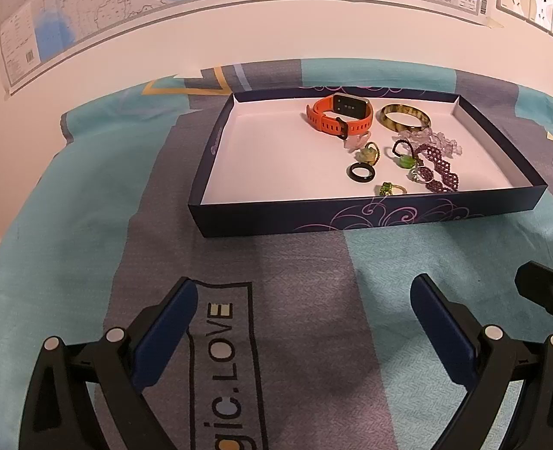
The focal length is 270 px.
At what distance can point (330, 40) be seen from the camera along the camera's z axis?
0.302 m

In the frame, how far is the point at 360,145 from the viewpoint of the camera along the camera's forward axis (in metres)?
0.232

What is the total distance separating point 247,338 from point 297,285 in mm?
43

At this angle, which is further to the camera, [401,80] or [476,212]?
[401,80]

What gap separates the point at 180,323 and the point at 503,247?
0.714 feet

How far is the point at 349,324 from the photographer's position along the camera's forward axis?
0.446ft

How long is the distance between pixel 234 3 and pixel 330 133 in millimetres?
234

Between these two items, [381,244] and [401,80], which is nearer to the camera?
[381,244]

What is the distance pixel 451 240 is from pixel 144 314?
190 millimetres

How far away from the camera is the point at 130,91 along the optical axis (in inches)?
13.12

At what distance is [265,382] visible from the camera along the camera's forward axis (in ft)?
0.394

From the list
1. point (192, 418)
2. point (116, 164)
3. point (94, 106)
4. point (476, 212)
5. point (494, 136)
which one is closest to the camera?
point (192, 418)

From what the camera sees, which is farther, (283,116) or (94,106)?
(94,106)

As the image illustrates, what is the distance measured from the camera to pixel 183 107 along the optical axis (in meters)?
0.356

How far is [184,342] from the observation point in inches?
5.35

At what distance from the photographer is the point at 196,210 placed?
0.539ft

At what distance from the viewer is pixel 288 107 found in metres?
0.288

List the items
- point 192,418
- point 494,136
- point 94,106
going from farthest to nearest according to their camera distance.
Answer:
point 94,106, point 494,136, point 192,418

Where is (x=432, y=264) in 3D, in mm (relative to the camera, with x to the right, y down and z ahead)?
(102, 28, 152)

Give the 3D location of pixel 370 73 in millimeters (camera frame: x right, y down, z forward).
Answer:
(131, -215, 317)

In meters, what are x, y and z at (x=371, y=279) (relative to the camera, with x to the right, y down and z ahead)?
(0.057, 0.034, 0.152)

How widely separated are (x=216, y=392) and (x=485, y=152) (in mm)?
333

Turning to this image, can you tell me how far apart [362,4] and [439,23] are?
130 mm
